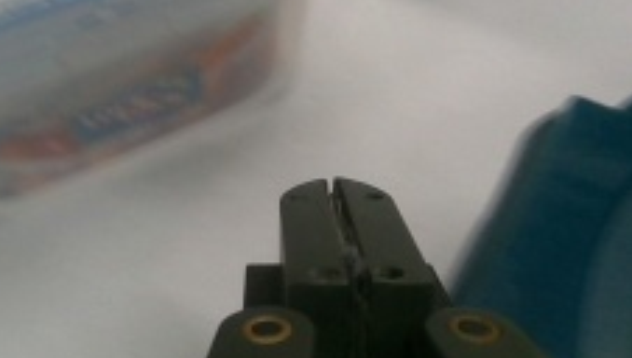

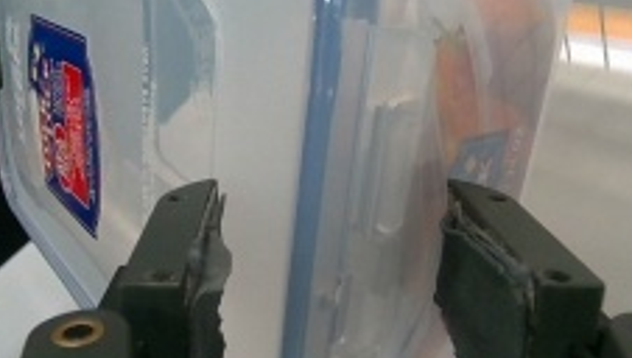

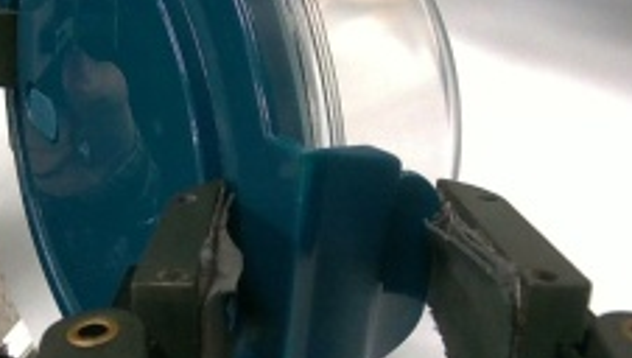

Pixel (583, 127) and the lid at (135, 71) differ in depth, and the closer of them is the lid at (135, 71).
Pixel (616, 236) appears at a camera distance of 7.7 in.
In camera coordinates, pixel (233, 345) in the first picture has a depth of 2.7 in.
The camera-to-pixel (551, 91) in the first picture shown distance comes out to 7.8 in.
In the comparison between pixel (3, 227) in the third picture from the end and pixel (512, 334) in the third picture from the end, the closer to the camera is pixel (512, 334) in the third picture from the end.
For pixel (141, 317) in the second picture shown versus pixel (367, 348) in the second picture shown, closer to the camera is pixel (141, 317) in the second picture shown.
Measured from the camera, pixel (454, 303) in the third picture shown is 3.5 in away.
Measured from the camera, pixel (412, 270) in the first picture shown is 3.2 in away.
